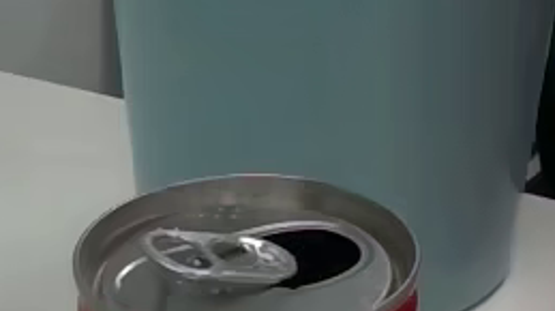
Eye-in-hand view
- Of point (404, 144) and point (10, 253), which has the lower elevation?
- Point (10, 253).
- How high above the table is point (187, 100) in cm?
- 7.9cm.
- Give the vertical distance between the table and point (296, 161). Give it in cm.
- 6.5cm.
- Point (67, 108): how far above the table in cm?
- 0.0cm.
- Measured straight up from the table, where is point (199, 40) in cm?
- 9.9cm.
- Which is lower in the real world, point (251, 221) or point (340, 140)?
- Point (340, 140).
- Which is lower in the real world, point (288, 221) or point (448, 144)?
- Point (448, 144).
